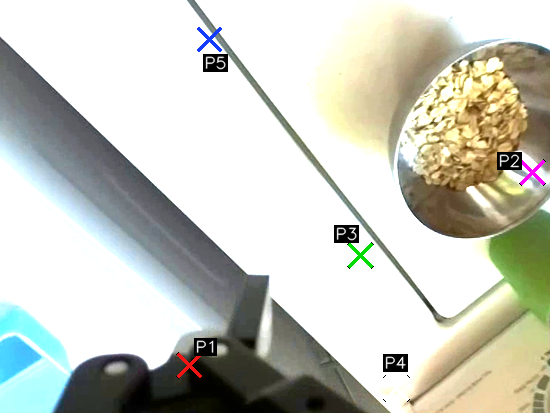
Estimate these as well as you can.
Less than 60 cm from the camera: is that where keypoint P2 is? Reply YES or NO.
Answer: YES.
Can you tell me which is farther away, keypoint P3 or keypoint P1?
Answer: Keypoint P3.
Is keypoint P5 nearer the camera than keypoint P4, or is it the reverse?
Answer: Keypoint P5.
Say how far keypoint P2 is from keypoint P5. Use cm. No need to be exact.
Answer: 22 cm.
